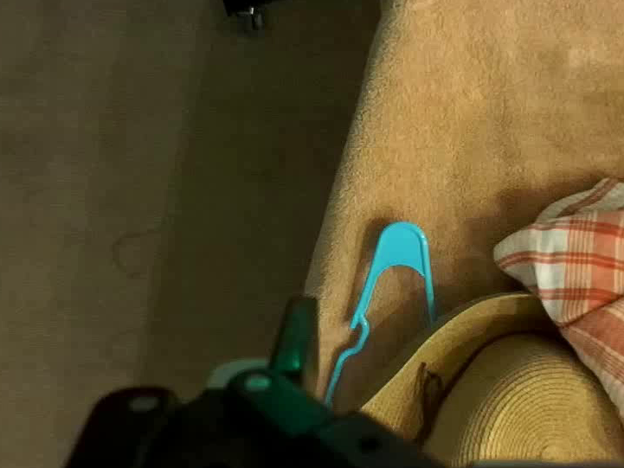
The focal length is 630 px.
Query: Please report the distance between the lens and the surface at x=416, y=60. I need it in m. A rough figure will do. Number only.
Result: 0.6
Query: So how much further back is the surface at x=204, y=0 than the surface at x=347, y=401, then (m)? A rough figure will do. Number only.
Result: 0.7
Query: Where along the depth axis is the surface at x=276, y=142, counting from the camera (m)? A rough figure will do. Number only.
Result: 1.3
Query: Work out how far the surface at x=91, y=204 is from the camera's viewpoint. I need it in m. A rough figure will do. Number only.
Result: 1.3
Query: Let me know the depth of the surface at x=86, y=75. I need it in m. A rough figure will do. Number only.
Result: 1.3
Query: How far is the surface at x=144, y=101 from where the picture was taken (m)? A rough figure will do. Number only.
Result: 1.3
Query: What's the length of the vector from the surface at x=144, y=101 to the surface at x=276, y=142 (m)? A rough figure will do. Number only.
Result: 0.3
